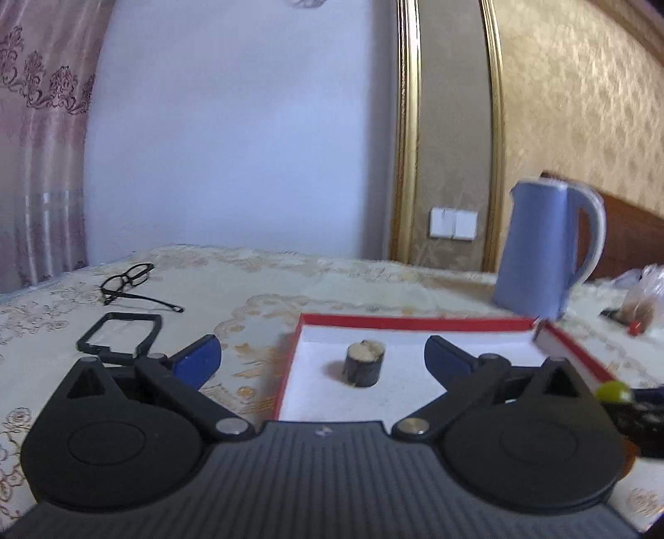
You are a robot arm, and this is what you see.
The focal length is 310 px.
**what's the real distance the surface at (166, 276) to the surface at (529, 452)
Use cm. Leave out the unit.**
60.1

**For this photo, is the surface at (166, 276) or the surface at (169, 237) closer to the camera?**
surface at (166, 276)

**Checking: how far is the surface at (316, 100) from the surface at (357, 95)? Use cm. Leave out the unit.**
14.8

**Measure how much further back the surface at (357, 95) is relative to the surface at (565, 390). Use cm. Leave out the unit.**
89.8

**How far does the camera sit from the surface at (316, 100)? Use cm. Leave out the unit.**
96.7

